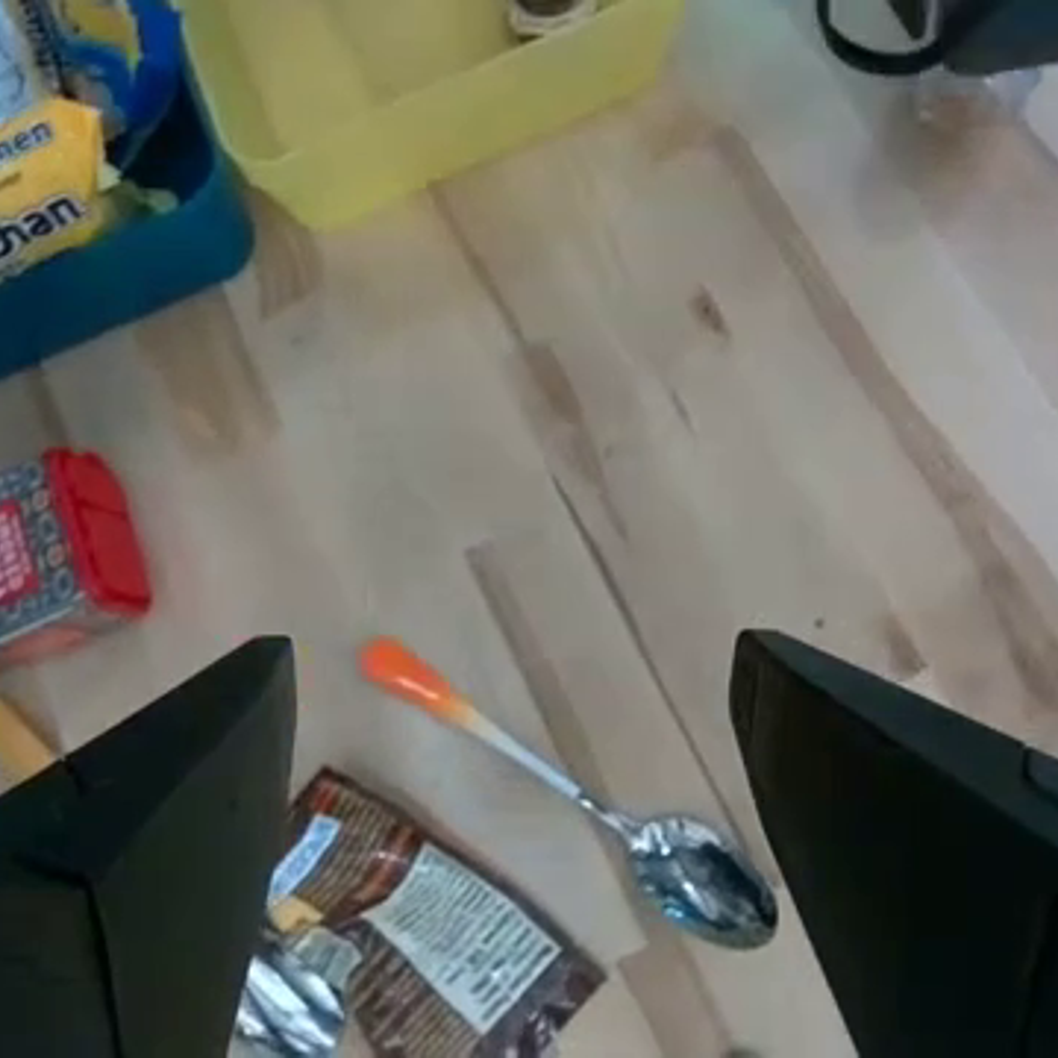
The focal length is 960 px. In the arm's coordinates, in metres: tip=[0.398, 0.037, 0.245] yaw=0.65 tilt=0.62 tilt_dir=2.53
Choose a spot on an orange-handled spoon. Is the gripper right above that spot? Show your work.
Orange-handled spoon: pixel (539, 777)
Spot straight below the gripper: (623, 724)
Error right in the picture ~ -0.031 m
Error up in the picture ~ -0.019 m
Picture right, in the arm's axes = (cos(yaw), sin(yaw)) = (cos(0.65), sin(0.65)) = (0.796, 0.605)
Picture up, in the arm's axes = (-sin(yaw), cos(yaw)) = (-0.605, 0.796)
Move = error right * picture right + error up * picture up = -0.031 * (0.796, 0.605) + (-0.019) * (-0.605, 0.796) = (-0.013, -0.034) m
New position = tip + move = (0.398, 0.037) + (-0.013, -0.034) = (0.385, 0.003) m
Length of the move = sqrt((-0.013)**2 + (-0.034)**2) = 0.036 m
Lined up (within 0.02 m)? 0.036 >= 0.02, so no
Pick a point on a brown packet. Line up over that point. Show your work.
Brown packet: pixel (424, 941)
Spot straight below the gripper: (623, 724)
Error right in the picture ~ -0.071 m
Error up in the picture ~ -0.075 m
Picture right, in the arm's axes = (cos(yaw), sin(yaw)) = (cos(0.65), sin(0.65)) = (0.796, 0.605)
Picture up, in the arm's axes = (-sin(yaw), cos(yaw)) = (-0.605, 0.796)
Move = error right * picture right + error up * picture up = -0.071 * (0.796, 0.605) + (-0.075) * (-0.605, 0.796) = (-0.011, -0.103) m
New position = tip + move = (0.398, 0.037) + (-0.011, -0.103) = (0.387, -0.066) m
Length of the move = sqrt((-0.011)**2 + (-0.103)**2) = 0.104 m
Lined up to begin with (within 0.02 m)? 0.104 >= 0.02, so no
